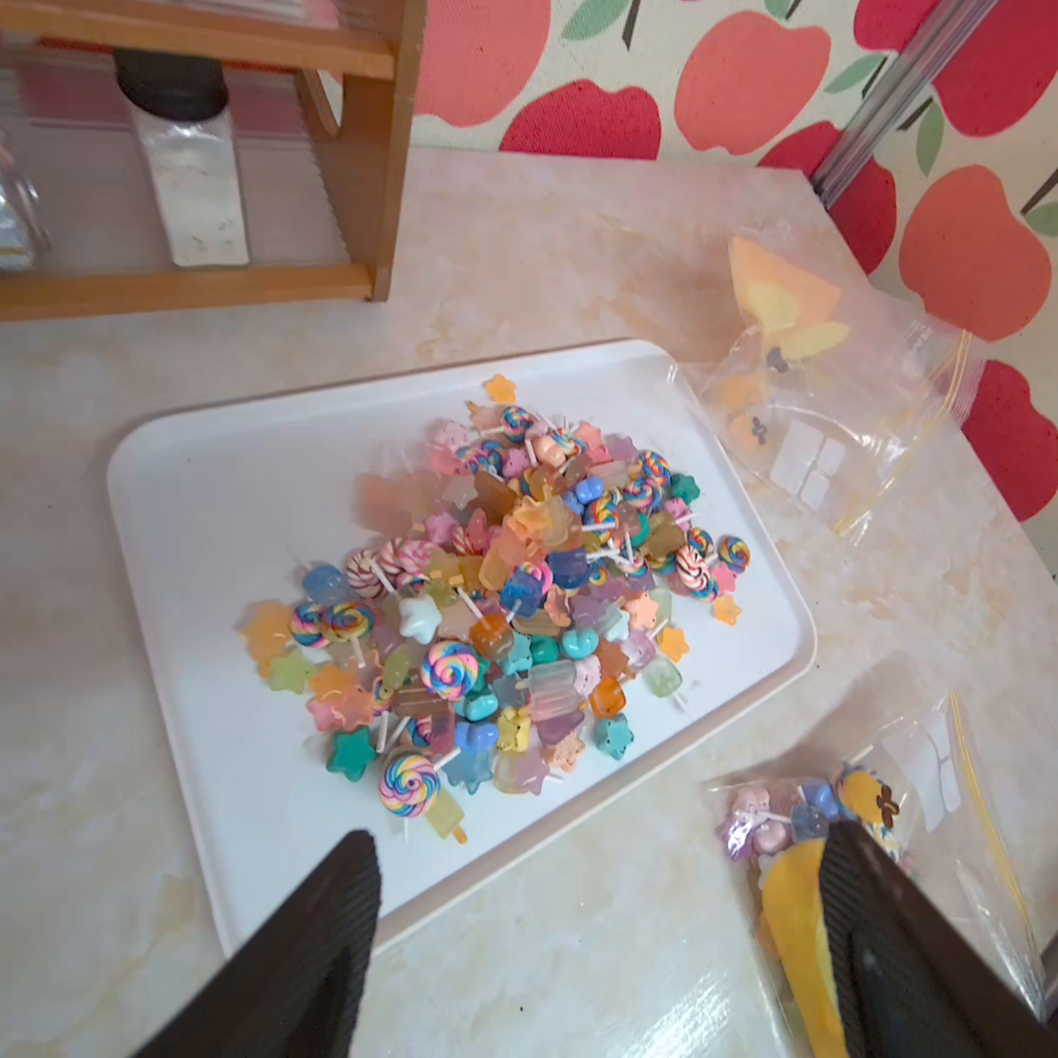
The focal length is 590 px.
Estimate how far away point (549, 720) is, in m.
0.322
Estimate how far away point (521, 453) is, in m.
0.371
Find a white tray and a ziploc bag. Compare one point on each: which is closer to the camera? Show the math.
White tray: pixel (229, 482), depth ≈ 32.0 cm
Ziploc bag: pixel (894, 777), depth ≈ 36.6 cm
Depths: 32.0 < 36.6
Answer: white tray
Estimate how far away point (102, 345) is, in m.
0.326
